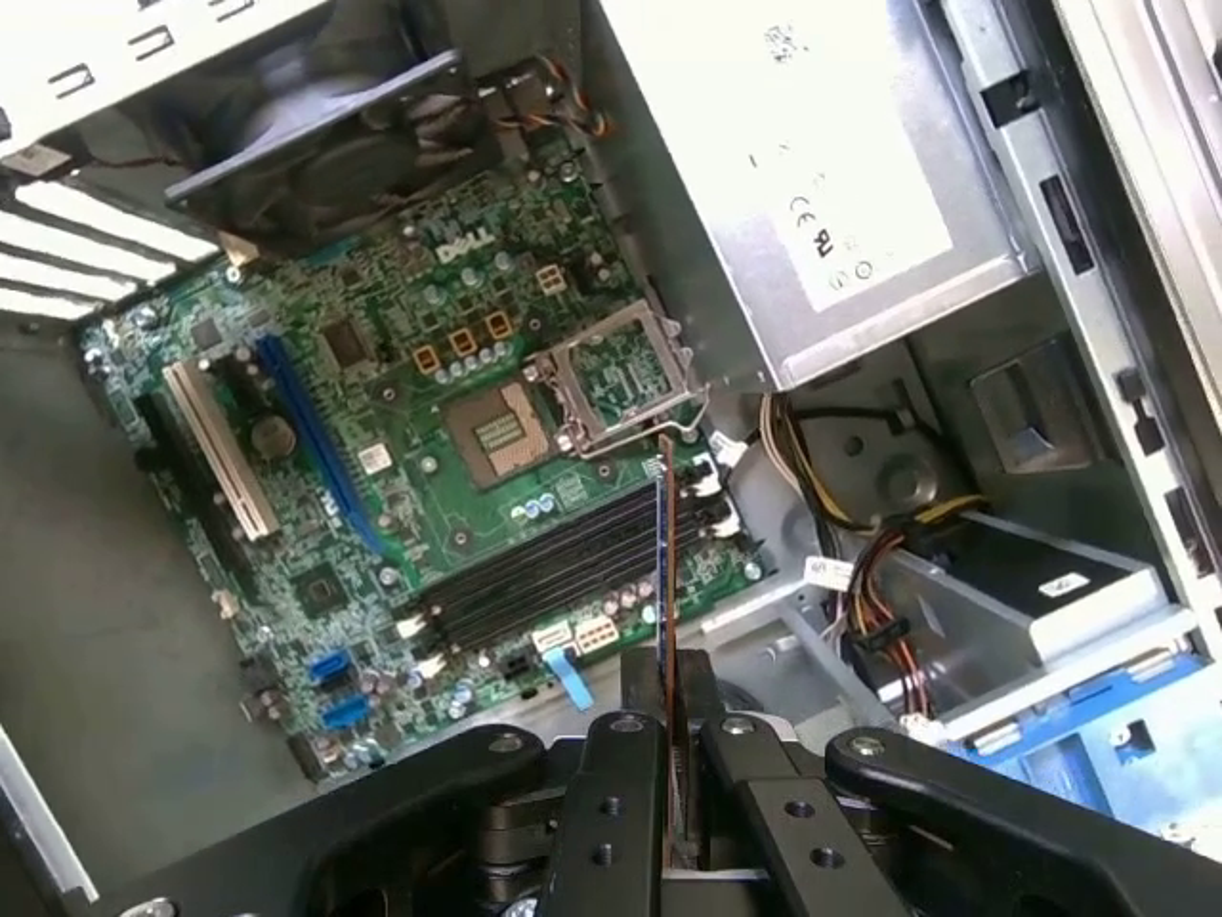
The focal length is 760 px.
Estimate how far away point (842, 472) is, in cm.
36.8
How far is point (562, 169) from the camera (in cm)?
34.2
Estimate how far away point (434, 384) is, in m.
0.35
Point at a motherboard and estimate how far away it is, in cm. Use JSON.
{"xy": [392, 430], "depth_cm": 35.3}
